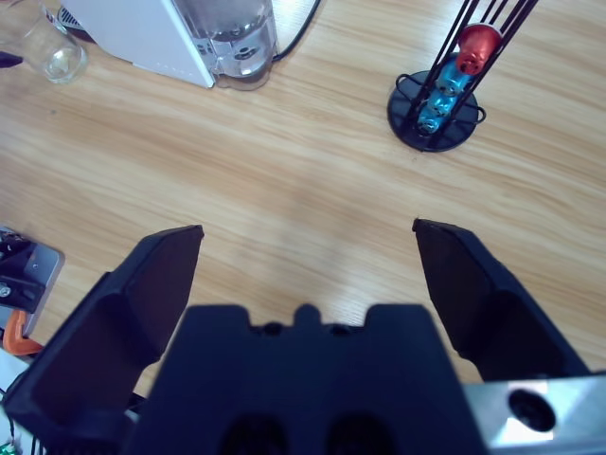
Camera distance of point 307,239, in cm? Around 33.9 cm.
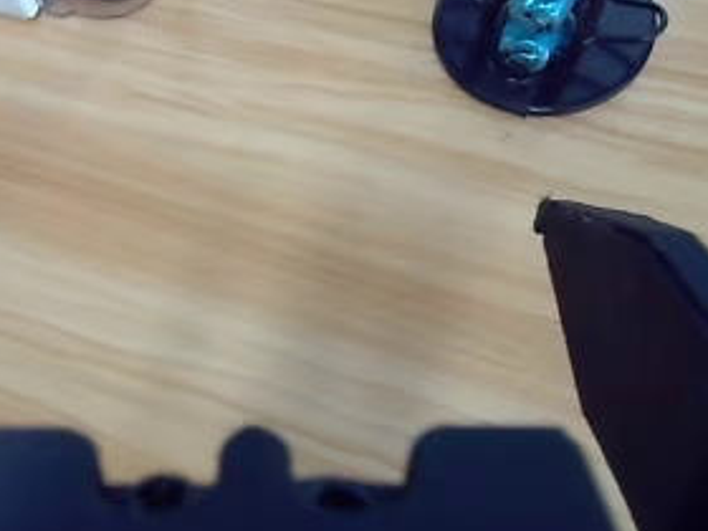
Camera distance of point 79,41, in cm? Around 42.4 cm.
